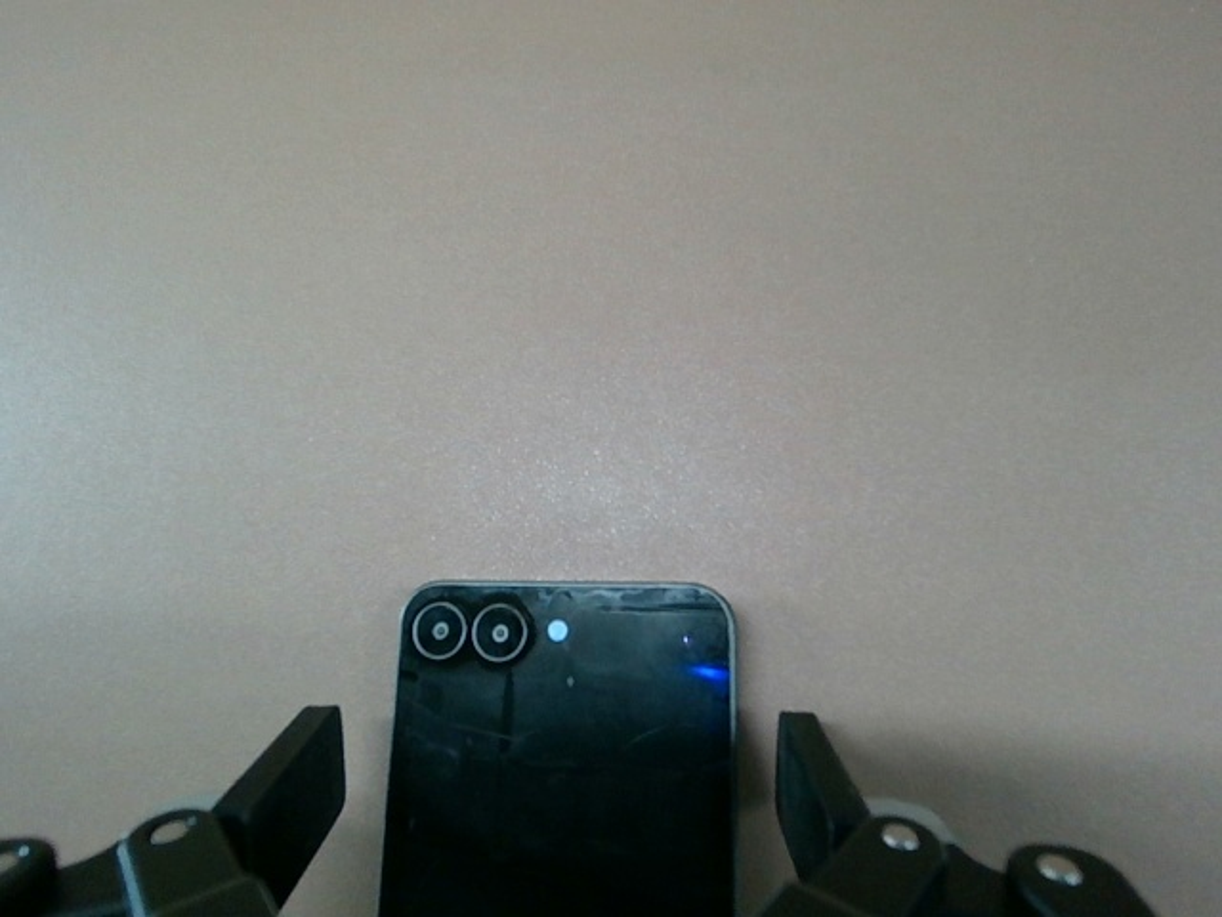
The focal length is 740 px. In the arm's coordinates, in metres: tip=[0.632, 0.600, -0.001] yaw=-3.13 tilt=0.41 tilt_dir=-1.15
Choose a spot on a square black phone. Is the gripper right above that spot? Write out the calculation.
Square black phone: at (564, 767)
Where the gripper would land: (566, 730)
Gap right in the image ~ 0.001 m
Gap up in the image ~ -0.006 m
Image right, in the arm's axes = (cos(yaw), sin(yaw)) = (cos(-3.13), sin(-3.13)) = (-1.000, -0.012)
Image up, in the arm's axes = (-sin(yaw), cos(yaw)) = (0.012, -1.000)
Move = gap right * image right + gap up * image up = 0.001 * (-1.000, -0.012) + (-0.006) * (0.012, -1.000) = (-0.001, 0.006) m
New position = tip + move = (0.632, 0.600) + (-0.001, 0.006) = (0.631, 0.606) m
Distance to move = sqrt((-0.001)**2 + 0.006**2) = 0.006 m
Lined up (within 0.02 m)? 0.006 < 0.02, so yes
